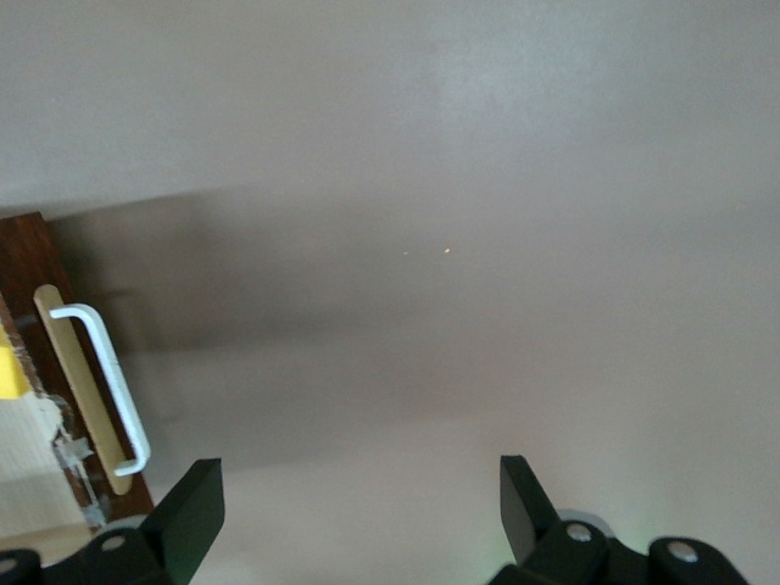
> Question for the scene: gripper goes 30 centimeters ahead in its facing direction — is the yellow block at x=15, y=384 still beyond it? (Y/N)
N.
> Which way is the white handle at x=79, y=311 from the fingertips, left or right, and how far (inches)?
9.8 inches left.
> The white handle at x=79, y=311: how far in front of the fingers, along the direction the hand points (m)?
0.235 meters.
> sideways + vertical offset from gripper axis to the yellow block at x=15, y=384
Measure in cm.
30.1 centimeters left, 4.1 centimeters down.
